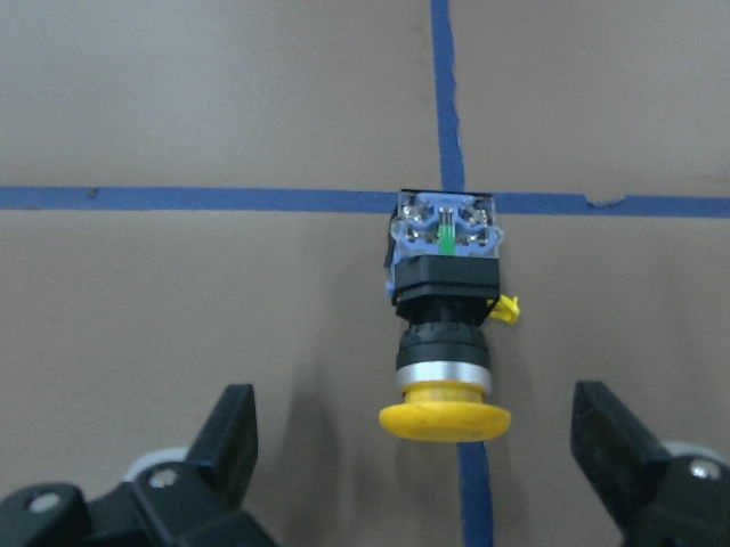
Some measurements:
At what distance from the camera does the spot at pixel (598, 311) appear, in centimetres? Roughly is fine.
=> 20 cm.
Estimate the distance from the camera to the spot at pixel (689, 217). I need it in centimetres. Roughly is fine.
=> 22 cm.
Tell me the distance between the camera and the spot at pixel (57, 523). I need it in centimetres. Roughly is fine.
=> 9 cm.
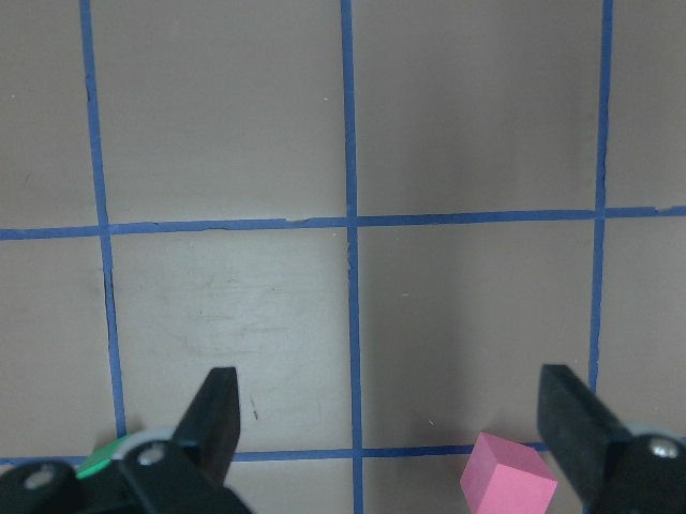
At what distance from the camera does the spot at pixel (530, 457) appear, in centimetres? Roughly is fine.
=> 49 cm.
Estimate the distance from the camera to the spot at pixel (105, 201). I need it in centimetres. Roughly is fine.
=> 48 cm.
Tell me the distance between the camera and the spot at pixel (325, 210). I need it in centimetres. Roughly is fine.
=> 48 cm.
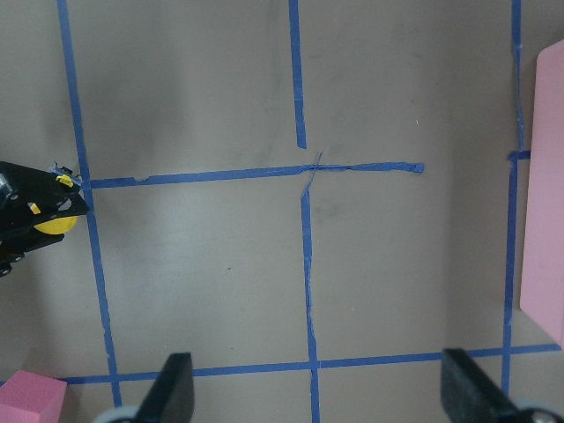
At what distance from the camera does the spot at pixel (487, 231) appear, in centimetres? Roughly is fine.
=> 47 cm.
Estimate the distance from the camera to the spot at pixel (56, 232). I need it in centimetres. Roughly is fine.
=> 39 cm.
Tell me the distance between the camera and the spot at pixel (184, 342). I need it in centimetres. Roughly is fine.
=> 49 cm.
